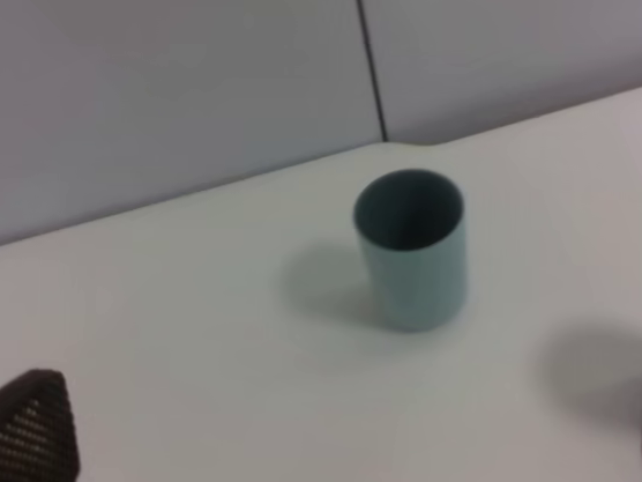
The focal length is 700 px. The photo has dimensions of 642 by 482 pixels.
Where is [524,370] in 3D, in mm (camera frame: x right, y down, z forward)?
(124, 78, 429)

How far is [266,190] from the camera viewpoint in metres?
0.591

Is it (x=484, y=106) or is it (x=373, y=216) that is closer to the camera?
(x=373, y=216)

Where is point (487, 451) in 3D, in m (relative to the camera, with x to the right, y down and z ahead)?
(0.094, 0.119, 0.400)

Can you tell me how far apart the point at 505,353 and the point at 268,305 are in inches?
6.60

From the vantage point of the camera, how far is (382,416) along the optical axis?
0.428 meters

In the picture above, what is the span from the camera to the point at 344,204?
0.560m

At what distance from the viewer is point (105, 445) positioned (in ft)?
1.492

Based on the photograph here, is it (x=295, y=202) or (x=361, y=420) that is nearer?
(x=361, y=420)

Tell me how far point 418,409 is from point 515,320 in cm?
8.8

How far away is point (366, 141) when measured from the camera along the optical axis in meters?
0.625

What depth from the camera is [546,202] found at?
515 millimetres

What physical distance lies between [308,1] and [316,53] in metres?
0.044

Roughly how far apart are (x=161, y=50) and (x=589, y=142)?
1.095 feet

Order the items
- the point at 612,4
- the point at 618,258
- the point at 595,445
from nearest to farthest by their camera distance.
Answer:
the point at 595,445, the point at 618,258, the point at 612,4

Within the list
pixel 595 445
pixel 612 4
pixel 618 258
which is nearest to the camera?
pixel 595 445

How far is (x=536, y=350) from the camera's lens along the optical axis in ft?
1.432

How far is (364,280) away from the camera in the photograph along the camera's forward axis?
503mm

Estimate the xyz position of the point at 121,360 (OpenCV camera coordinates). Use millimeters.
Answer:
(-142, 85, 500)

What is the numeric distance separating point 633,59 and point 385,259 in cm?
35.2

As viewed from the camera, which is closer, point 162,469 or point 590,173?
point 162,469

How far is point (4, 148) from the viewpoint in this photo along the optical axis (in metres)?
0.572

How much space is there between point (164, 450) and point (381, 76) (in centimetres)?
33.4
